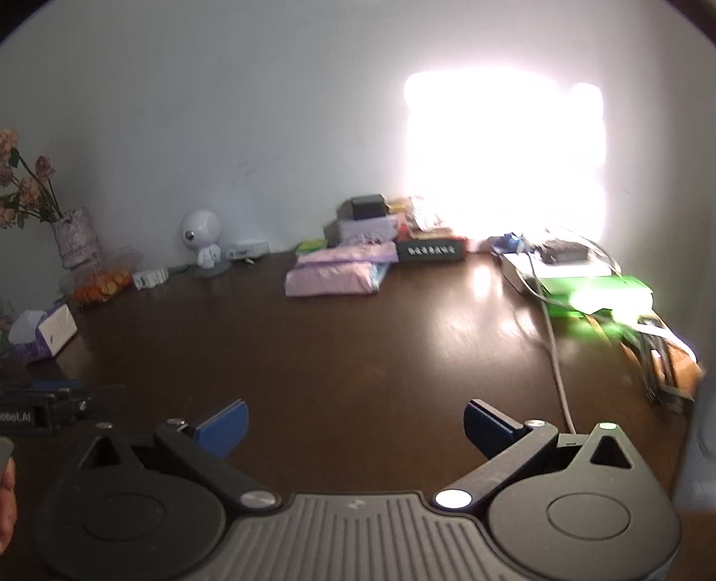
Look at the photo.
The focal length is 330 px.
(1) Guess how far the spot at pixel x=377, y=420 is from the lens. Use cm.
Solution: Approx. 25 cm
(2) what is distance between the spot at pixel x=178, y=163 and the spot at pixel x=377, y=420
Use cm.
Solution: Approx. 70 cm
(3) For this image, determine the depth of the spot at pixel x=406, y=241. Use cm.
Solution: Approx. 50 cm
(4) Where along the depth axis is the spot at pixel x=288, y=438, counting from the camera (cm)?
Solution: Approx. 25 cm
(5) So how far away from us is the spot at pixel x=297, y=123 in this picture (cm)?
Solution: Approx. 53 cm
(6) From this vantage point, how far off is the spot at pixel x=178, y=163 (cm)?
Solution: Approx. 61 cm
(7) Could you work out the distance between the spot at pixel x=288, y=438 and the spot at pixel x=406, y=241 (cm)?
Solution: Approx. 36 cm
